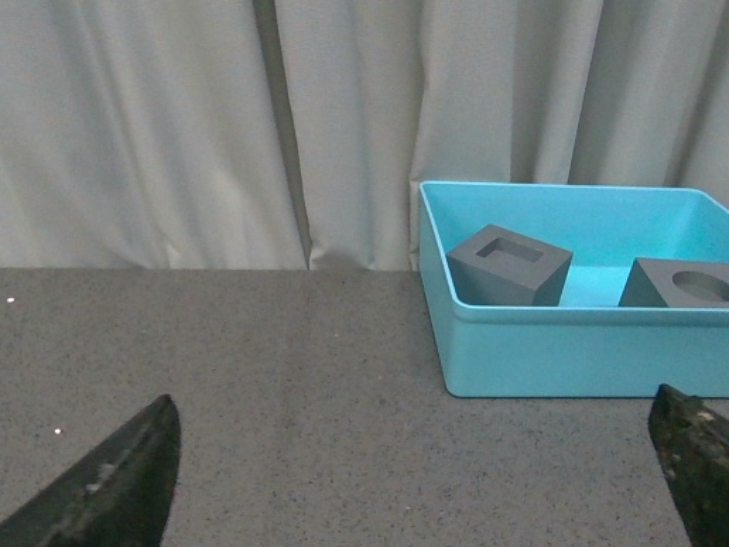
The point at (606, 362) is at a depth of 45.6 cm.
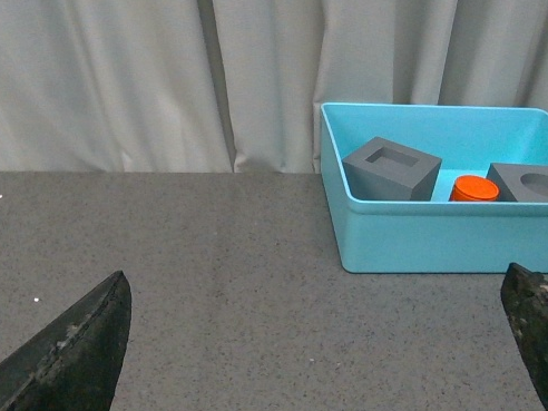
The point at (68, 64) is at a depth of 56.6 cm.
